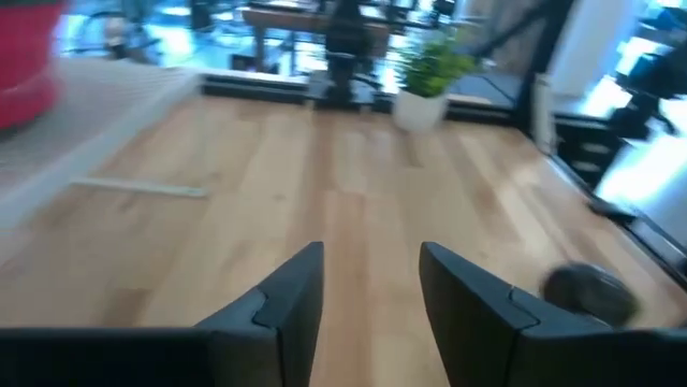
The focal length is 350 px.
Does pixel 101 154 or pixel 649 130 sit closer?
pixel 101 154

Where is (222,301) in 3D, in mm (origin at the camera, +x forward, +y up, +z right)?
(279, -84, -99)

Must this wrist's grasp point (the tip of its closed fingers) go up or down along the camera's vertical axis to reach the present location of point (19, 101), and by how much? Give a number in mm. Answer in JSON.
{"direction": "up", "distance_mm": 67}

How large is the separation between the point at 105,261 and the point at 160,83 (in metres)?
0.161

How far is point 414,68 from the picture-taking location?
1.821ft

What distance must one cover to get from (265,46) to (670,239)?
1913mm

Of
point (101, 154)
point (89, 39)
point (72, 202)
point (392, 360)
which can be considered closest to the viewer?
point (101, 154)

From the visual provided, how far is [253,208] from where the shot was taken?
1.260 feet

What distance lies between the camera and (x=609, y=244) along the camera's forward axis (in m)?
0.401

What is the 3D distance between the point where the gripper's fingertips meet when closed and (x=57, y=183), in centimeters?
16.6

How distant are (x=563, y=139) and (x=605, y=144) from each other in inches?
3.62

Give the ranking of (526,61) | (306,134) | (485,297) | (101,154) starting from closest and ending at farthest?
(485,297) < (101,154) < (306,134) < (526,61)

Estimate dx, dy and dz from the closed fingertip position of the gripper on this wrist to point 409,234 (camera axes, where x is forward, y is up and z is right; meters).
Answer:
(0.267, -0.022, 0.059)

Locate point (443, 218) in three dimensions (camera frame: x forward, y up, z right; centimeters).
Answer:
(40.8, -2.6, 11.5)

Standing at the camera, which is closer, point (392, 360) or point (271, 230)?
point (392, 360)

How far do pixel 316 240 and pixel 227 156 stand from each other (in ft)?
0.666

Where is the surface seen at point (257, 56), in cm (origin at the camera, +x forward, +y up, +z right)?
(193.1, 78.1, -49.5)

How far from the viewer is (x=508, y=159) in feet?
1.851

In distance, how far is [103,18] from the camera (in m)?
2.756

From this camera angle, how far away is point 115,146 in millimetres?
212

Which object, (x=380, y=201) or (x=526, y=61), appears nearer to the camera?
(x=380, y=201)

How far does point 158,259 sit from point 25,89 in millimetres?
173

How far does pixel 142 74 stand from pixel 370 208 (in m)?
0.262

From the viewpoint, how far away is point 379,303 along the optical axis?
29.6 centimetres

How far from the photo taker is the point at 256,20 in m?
1.758

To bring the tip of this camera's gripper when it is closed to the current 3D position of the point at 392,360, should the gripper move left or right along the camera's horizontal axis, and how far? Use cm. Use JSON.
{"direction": "right", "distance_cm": 2.4}

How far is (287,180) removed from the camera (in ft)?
1.444
